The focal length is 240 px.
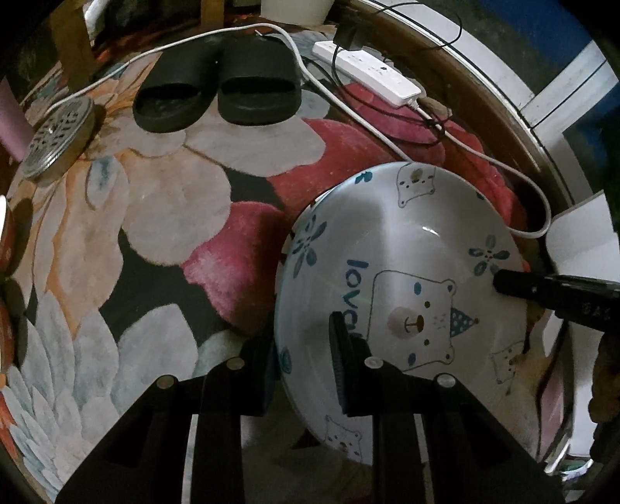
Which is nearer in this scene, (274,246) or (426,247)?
(426,247)

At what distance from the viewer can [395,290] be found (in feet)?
0.47

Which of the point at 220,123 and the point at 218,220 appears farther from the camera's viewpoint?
the point at 220,123

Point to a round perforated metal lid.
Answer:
(58, 136)

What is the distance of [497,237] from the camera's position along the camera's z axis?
140 millimetres

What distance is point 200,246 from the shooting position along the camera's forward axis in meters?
0.18

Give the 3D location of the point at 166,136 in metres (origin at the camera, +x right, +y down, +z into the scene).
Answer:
(-0.155, -0.133, 0.201)

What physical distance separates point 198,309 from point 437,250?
185 mm

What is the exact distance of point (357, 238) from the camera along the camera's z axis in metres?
0.14

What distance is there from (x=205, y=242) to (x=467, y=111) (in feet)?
1.69

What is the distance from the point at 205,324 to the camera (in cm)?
16.5

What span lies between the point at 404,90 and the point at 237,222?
32.3 cm

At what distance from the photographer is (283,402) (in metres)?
0.16

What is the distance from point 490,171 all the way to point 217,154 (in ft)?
1.45

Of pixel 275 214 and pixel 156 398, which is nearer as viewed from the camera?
pixel 156 398

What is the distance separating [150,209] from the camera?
0.18 m

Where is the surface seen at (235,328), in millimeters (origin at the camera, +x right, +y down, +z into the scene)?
(-56, 54, 170)

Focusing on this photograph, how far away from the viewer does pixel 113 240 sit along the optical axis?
0.16 m

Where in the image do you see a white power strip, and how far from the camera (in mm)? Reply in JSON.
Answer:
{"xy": [368, 74], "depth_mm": 271}
